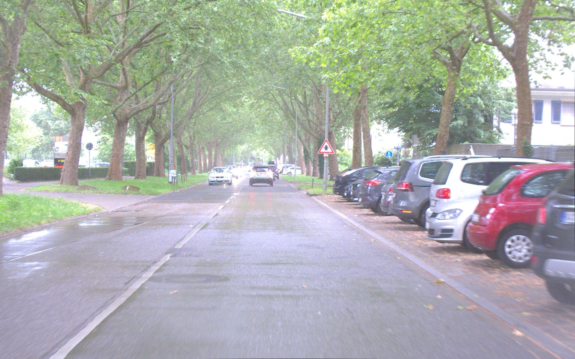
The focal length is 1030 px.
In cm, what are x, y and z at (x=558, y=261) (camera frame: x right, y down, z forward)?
(268, 83, 1008)

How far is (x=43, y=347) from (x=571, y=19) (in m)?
33.2

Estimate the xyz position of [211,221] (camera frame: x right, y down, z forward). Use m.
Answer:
(-2.09, 1.27, 28.82)

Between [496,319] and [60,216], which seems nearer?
[496,319]

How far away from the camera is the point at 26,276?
1452 cm

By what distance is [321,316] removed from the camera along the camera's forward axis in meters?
10.7

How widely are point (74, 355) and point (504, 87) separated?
180 feet

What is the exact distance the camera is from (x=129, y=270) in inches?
612

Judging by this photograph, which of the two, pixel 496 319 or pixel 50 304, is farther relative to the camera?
pixel 50 304

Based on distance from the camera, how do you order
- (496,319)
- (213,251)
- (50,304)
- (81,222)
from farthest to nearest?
(81,222) > (213,251) > (50,304) > (496,319)

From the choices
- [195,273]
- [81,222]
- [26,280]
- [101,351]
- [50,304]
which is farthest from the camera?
[81,222]

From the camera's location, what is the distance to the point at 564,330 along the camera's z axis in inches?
377

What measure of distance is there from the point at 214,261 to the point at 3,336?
732 centimetres

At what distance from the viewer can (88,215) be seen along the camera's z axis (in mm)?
30896

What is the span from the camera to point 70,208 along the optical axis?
32671 millimetres

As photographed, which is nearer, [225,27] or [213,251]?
[213,251]

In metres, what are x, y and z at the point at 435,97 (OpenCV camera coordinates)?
(9.20, -4.74, 62.78)

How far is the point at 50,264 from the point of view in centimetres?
1614

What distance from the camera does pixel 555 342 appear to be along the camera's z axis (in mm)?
8937

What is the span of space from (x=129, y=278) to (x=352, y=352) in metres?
6.26

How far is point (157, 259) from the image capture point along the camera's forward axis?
56.4 feet

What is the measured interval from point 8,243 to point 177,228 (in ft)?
18.5

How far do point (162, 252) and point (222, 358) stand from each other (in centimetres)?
1025
